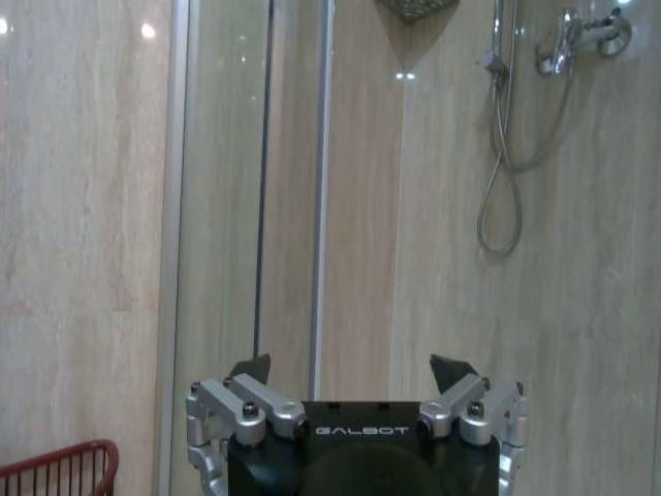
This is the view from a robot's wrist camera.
Camera-wise, the surface at column 638, row 251 or the surface at column 288, row 320, which is closer?
the surface at column 288, row 320
For this image, is the surface at column 154, row 382 less than 600 millimeters away from the camera? Return a boolean.
false
How far from the camera would you say the surface at column 499, row 135 is?
1050 millimeters
How far off is the surface at column 399, row 382 from the surface at column 48, row 137?
1152 millimeters
I need to know if the surface at column 469, row 88 is closer than 480 millimeters to the camera. Return a boolean.
false
Depth of the surface at column 48, row 137 from the viewer?
632 millimeters
Quick check: how far is the surface at column 288, row 320 from the surface at column 638, row 251?
879 millimeters
Distance of the surface at column 399, row 382 from the lens?
1276 millimeters
